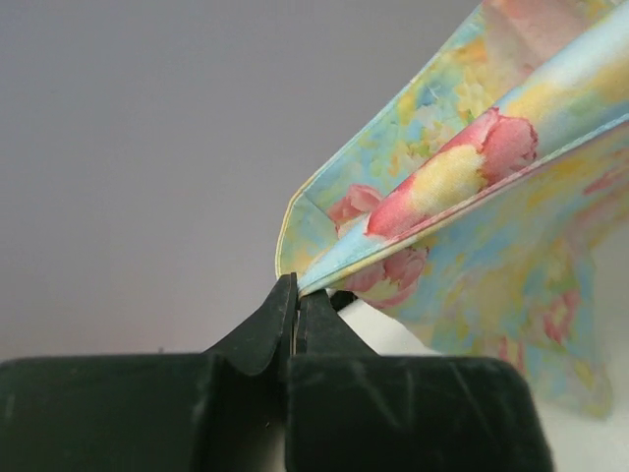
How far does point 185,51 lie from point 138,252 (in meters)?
0.201

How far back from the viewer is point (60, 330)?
412 millimetres

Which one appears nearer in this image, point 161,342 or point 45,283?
point 45,283

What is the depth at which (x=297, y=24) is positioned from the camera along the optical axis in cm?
30.9

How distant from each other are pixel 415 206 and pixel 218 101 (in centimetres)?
26.2

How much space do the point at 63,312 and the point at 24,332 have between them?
0.145 feet

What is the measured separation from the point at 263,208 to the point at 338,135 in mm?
112

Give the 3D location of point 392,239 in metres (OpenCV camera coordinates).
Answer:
(0.023, 0.001, 0.116)

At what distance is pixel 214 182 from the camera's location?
375mm

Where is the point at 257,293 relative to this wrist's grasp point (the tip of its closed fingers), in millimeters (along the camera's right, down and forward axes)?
(-71, 58, 353)

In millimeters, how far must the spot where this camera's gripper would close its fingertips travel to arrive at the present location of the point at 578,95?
104

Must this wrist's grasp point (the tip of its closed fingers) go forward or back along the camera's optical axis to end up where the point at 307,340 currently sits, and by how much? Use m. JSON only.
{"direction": "back", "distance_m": 0.065}

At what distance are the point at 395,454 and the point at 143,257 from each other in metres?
0.412

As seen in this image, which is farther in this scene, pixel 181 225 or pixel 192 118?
pixel 181 225

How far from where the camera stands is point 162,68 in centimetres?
29.5

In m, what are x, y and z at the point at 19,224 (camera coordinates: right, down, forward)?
(-0.254, -0.010, 0.327)

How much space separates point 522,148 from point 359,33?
277mm

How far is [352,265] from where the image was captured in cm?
11.9

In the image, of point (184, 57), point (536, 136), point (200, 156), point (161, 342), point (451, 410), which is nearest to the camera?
point (451, 410)

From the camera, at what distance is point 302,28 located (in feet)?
1.024

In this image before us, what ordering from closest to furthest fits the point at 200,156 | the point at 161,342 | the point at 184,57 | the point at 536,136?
1. the point at 536,136
2. the point at 184,57
3. the point at 200,156
4. the point at 161,342

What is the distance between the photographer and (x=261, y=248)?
0.458 metres

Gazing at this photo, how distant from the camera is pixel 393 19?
0.335 m

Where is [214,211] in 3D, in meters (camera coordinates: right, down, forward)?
(-0.104, -0.026, 0.397)

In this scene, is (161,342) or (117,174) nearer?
(117,174)

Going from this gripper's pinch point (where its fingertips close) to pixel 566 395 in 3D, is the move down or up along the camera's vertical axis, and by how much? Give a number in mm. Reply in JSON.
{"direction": "down", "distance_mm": 80}

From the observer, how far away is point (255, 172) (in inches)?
15.23
